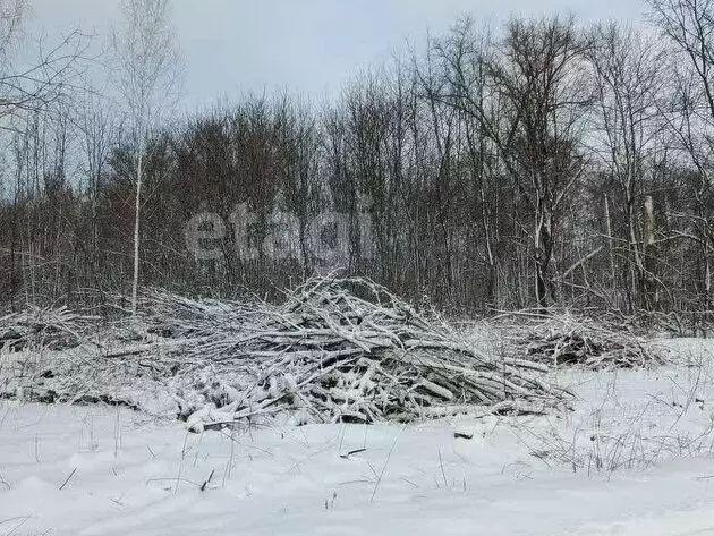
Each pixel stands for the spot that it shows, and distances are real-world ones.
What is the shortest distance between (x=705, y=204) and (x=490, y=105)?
31.5 ft

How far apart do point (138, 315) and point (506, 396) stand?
19.6ft

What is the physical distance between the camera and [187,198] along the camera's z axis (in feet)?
93.6

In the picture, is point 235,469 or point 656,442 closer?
point 235,469

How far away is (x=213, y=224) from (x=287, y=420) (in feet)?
70.0

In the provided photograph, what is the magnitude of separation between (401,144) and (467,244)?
567 centimetres

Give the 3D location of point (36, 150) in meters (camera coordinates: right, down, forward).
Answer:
(-15.15, -5.57, 30.27)

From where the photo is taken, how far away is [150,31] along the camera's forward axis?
64.1ft

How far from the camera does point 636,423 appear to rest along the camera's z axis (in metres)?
6.96

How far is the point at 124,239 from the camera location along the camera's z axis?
27324 millimetres

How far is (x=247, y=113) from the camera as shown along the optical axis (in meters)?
33.0

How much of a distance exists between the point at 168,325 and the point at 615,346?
6927mm

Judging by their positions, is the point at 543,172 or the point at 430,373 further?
the point at 543,172

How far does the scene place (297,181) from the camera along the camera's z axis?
3146 centimetres

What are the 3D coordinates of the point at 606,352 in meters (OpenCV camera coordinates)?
(3.76, 1.28, 10.87)

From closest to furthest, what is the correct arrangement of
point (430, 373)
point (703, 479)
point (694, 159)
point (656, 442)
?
1. point (703, 479)
2. point (656, 442)
3. point (430, 373)
4. point (694, 159)

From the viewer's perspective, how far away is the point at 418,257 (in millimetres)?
30991

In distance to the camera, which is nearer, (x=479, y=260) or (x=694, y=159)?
(x=694, y=159)

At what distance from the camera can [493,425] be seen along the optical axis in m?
6.55

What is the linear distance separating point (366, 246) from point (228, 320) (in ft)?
72.7

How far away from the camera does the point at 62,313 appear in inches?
486

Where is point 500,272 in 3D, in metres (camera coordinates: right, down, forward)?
(6.33, 0.16, 31.28)

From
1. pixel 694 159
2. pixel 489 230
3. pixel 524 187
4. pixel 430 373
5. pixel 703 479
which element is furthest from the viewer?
pixel 489 230
